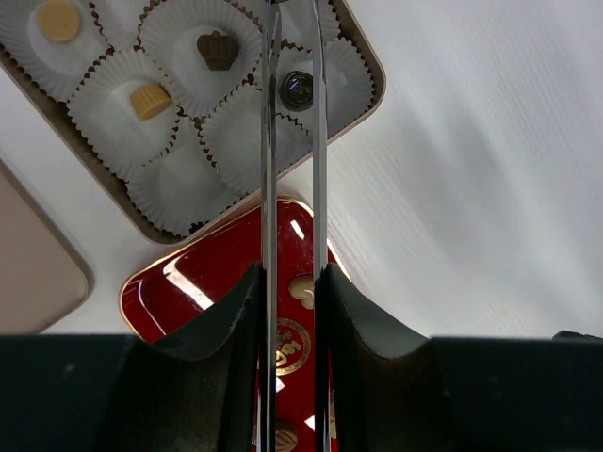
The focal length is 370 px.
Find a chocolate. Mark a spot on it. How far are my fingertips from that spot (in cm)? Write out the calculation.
Where the fingertips would meet: at (294, 273), depth ≈ 14.9 cm
Chocolate: at (219, 49), depth ≈ 24.7 cm
Ahead = object depth − fingertip depth = 24.7 − 14.9 = 9.8 cm
Right of the fingertips ≈ -5.3 cm
Down from the fingertips ≈ -13.8 cm
Total distance = √(ahead² + right² + down²) = √(9.8² + (-5.3)² + (-13.8)²) = 17.7 cm
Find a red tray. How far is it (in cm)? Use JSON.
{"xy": [174, 289], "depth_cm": 30.0}
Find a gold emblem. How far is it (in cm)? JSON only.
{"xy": [294, 344], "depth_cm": 32.0}
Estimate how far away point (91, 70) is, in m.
0.231
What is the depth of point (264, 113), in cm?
26.1
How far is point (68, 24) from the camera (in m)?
0.233
